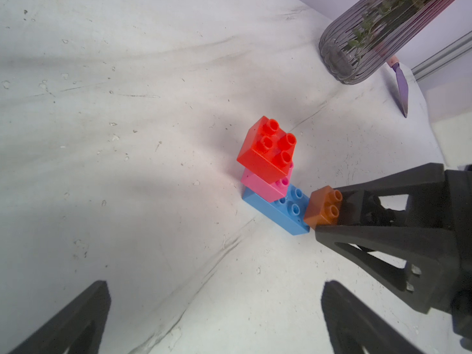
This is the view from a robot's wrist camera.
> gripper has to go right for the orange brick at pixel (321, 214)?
Yes
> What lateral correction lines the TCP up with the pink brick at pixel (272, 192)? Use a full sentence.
The left/right displacement of the pink brick at pixel (272, 192) relative to the tool tip is 41 millimetres to the right.
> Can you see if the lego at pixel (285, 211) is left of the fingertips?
No
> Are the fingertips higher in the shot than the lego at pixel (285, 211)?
No.
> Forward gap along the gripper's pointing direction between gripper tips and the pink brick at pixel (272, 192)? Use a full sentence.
The remaining forward travel before the fingers are even with the pink brick at pixel (272, 192) is 79 millimetres.
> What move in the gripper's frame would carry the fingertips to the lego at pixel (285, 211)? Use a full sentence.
The hand-frame displacement from the fingertips to the lego at pixel (285, 211) is 57 millimetres to the right, 26 millimetres down and 89 millimetres forward.
